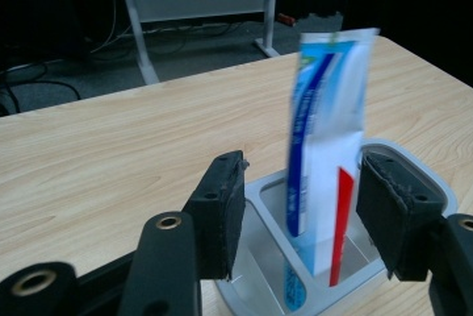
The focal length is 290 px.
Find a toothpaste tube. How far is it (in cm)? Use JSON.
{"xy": [326, 198], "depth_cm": 14.1}
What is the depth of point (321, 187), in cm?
14.0
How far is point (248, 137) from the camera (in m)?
0.359
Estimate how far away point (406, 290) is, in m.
0.248
